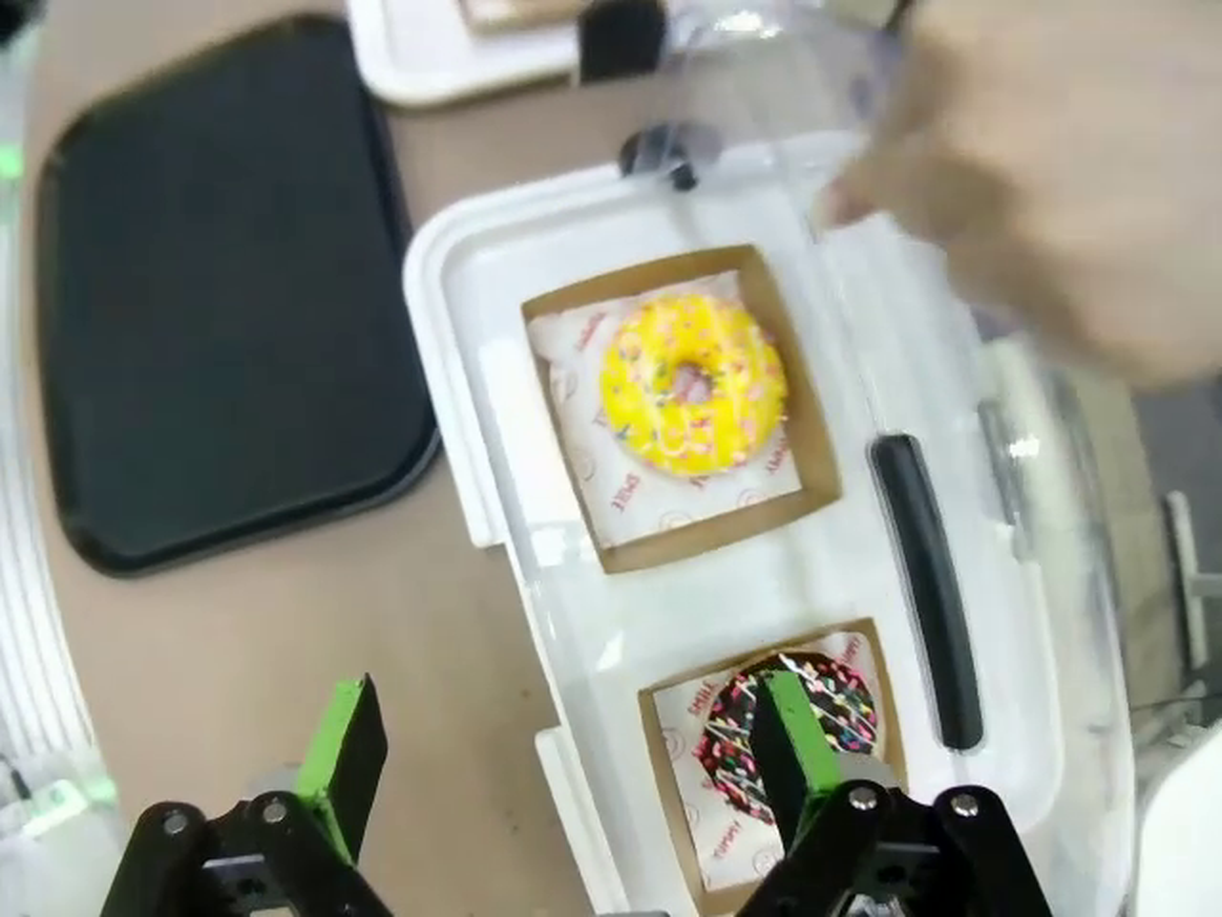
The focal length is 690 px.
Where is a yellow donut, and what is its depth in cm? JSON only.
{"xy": [711, 335], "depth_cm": 33.4}
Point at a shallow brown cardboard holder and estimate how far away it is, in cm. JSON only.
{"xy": [722, 530], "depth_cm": 34.7}
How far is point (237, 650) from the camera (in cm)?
34.7
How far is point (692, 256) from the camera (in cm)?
34.9
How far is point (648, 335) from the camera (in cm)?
33.3
